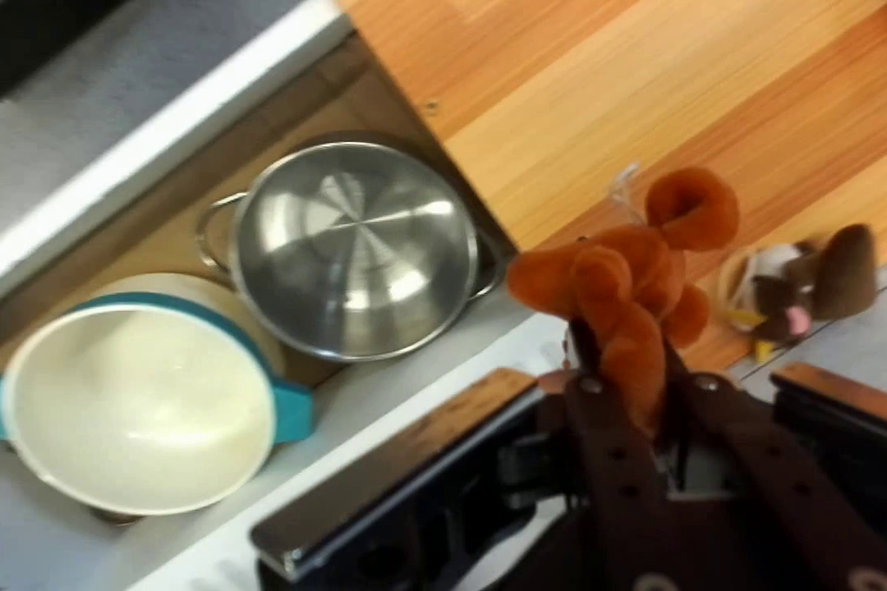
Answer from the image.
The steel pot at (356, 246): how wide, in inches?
about 4.8 in
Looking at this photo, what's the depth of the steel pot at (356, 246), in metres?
about 0.327 m
